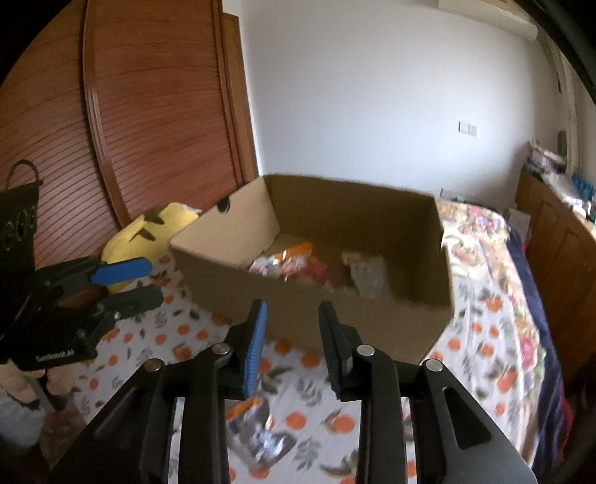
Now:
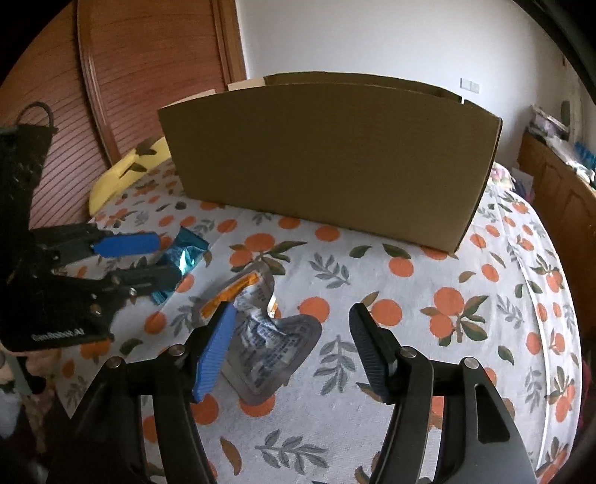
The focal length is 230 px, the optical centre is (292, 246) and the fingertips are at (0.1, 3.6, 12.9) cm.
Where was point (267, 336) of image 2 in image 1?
[264, 441]
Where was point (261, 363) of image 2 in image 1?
[261, 453]
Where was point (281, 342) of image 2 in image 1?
[273, 444]
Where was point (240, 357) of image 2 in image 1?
[248, 448]
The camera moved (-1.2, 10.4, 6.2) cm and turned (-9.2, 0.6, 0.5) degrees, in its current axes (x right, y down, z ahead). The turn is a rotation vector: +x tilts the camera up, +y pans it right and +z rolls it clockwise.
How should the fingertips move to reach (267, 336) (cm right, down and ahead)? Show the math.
Match in image 1: (264, 441)
Lens distortion: too large to triangulate
Depth by eye ~ 12.2 cm
Right of the camera ~ -1.4 cm
Down from the camera ~ 5.1 cm
Offset = (right, down, depth) - fingertips = (-1.4, 5.1, 12.2) - (0.1, 3.6, 12.9) = (-1.5, 1.5, -0.7) cm
Is that point where the fingertips would close? maybe
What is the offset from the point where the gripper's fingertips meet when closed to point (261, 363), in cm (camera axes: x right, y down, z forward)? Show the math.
Match in image 1: (261, 453)
Lens distortion: too large to triangulate
Depth by eye ~ 11.6 cm
Right of the camera ~ -1.7 cm
Down from the camera ~ 6.5 cm
Offset = (right, down, depth) - fingertips = (-1.7, 6.5, 11.6) - (0.1, 3.6, 12.9) = (-1.8, 2.9, -1.3) cm
Is that point where the fingertips would close? no
